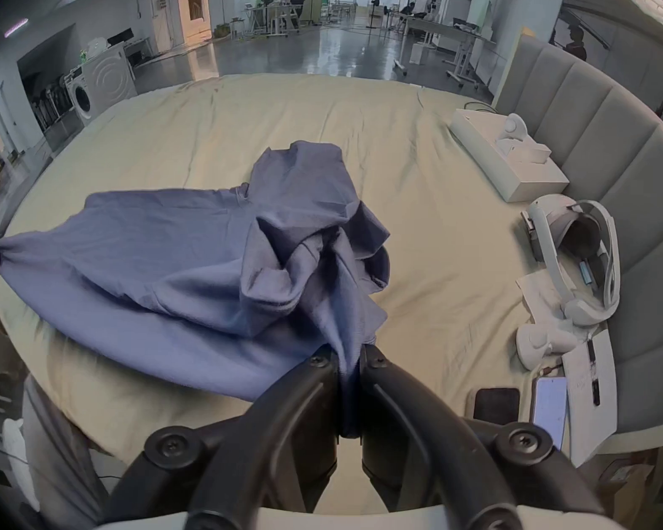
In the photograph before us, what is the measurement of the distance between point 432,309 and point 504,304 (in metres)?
0.12

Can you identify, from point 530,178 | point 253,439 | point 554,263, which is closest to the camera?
point 253,439

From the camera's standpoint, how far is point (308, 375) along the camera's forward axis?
8.2 cm

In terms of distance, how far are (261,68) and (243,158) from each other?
291.3 centimetres

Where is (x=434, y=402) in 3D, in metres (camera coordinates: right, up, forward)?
(0.032, -0.044, 0.064)

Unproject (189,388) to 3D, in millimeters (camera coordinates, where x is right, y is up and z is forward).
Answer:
(-174, -152, 237)

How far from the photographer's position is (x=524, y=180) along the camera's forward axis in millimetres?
350

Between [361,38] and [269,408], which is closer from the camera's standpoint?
[269,408]

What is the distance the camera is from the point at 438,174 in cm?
42.3

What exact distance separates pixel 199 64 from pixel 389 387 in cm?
472.0

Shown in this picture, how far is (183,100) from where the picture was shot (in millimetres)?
622

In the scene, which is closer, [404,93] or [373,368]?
[373,368]

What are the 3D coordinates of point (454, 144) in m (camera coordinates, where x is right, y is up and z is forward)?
(0.298, 0.290, 0.483)

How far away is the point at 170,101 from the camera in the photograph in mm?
631

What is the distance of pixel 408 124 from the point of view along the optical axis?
0.52m

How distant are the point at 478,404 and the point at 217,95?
1.01 m

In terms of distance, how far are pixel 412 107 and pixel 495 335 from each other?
2.114 feet

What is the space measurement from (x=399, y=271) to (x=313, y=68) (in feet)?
9.65

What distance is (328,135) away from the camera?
47.7 cm

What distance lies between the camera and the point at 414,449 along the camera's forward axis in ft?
0.17

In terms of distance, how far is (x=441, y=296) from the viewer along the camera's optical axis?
0.30 m

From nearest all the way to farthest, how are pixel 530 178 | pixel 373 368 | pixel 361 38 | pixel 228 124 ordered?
pixel 373 368, pixel 530 178, pixel 228 124, pixel 361 38
